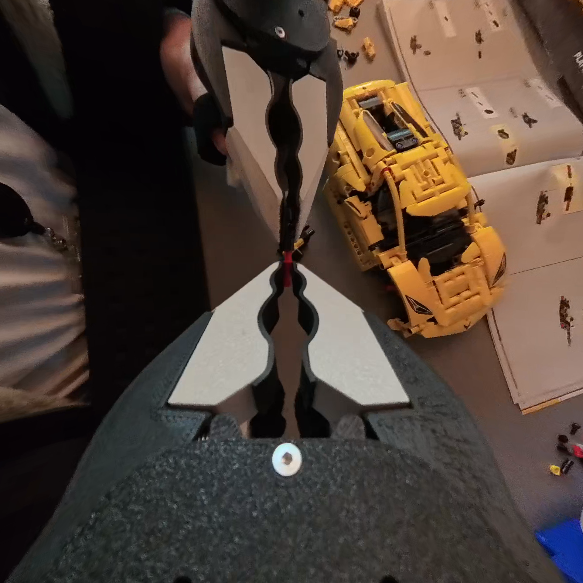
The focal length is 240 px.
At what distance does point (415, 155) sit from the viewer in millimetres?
214

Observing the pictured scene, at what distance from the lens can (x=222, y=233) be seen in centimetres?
25.2

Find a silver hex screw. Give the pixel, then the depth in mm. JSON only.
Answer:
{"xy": [286, 459], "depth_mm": 53}

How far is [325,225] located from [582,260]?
0.31m

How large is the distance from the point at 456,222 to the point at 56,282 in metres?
0.34

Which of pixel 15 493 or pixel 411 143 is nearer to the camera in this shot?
pixel 15 493

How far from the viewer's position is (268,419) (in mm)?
229

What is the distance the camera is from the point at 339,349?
0.08 meters

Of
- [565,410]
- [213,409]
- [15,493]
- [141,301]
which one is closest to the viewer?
[213,409]

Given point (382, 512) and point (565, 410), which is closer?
point (382, 512)

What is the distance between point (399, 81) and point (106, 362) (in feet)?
1.46

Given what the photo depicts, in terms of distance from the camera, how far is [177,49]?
16.3 centimetres

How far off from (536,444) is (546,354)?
9.5cm

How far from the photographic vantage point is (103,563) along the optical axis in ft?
0.12

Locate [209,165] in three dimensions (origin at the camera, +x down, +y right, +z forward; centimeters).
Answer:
(-13.5, -8.8, 26.2)

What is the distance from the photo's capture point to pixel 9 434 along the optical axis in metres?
0.14

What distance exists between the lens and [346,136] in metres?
0.23

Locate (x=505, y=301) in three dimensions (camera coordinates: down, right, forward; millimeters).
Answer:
(11, 238, 273)
